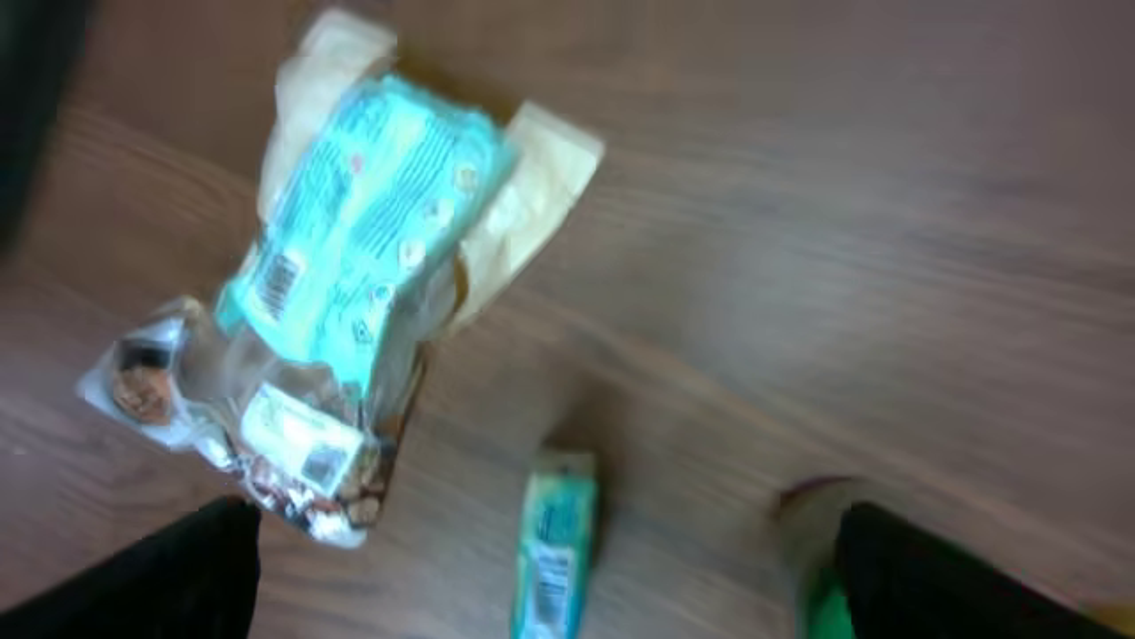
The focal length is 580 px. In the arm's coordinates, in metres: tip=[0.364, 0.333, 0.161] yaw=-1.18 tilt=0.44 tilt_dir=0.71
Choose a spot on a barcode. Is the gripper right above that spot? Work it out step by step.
Barcode: at (281, 274)
Spot straight below the gripper: (619, 390)
Error right in the image ≈ -0.129 m
Error up in the image ≈ 0.050 m
Image right, in the arm's axes = (cos(yaw), sin(yaw)) = (cos(-1.18), sin(-1.18)) = (0.381, -0.925)
Image up, in the arm's axes = (-sin(yaw), cos(yaw)) = (0.925, 0.381)
Move = error right × image right + error up × image up = -0.129 × (0.381, -0.925) + 0.050 × (0.925, 0.381) = (-0.003, 0.138) m
Target = tip + move = (0.364, 0.333) + (-0.003, 0.138) = (0.361, 0.471) m
Distance to move = √((-0.003)² + 0.138²) = 0.138 m
Lined up (within 0.02 m)? 0.138 ≥ 0.02, so no
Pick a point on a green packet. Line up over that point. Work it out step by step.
Green packet: at (557, 517)
Spot straight below the gripper: (619, 390)
Error right in the image ≈ -0.020 m
Error up in the image ≈ -0.041 m
Image right, in the arm's axes = (cos(yaw), sin(yaw)) = (cos(-1.18), sin(-1.18)) = (0.381, -0.925)
Image up, in the arm's axes = (-sin(yaw), cos(yaw)) = (0.925, 0.381)
Move = error right × image right + error up × image up = -0.020 × (0.381, -0.925) + (-0.041) × (0.925, 0.381) = (-0.046, 0.003) m
Target = tip + move = (0.364, 0.333) + (-0.046, 0.003) = (0.318, 0.336) m
Distance to move = √((-0.046)² + 0.003²) = 0.046 m
Lined up before the move (within 0.02 m)? 0.046 ≥ 0.02, so no
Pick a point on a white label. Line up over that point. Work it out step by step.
White label: at (309, 444)
Spot straight below the gripper: (619, 390)
Error right in the image ≈ -0.133 m
Error up in the image ≈ -0.023 m
Image right, in the arm's axes = (cos(yaw), sin(yaw)) = (cos(-1.18), sin(-1.18)) = (0.381, -0.925)
Image up, in the arm's axes = (-sin(yaw), cos(yaw)) = (0.925, 0.381)
Move = error right × image right + error up × image up = -0.133 × (0.381, -0.925) + (-0.023) × (0.925, 0.381) = (-0.072, 0.114) m
Target = tip + move = (0.364, 0.333) + (-0.072, 0.114) = (0.292, 0.447) m
Distance to move = √((-0.072)² + 0.114²) = 0.135 m
Lined up before the move (within 0.02 m)? 0.135 ≥ 0.02, so no
